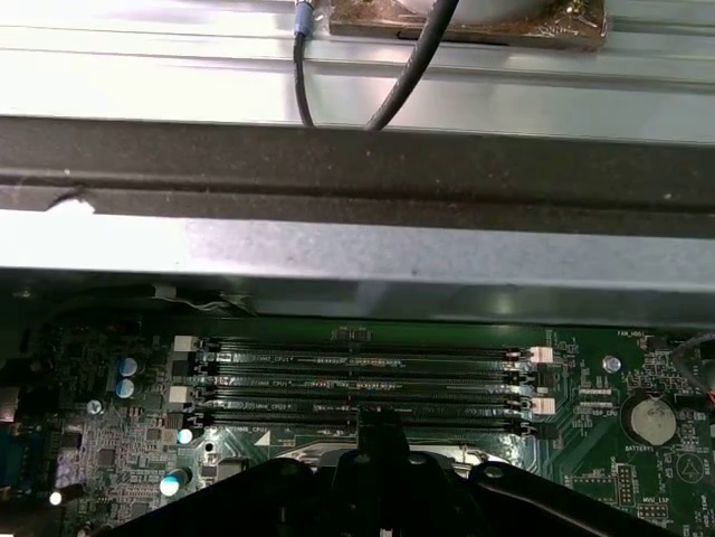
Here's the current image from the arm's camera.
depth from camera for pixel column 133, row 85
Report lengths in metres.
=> The camera is 0.250 meters from pixel column 133, row 85.
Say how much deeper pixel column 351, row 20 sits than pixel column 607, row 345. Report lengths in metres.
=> It's 0.044 meters deeper.
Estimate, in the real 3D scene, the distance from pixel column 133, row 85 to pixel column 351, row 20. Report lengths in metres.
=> Estimated: 0.130 meters.
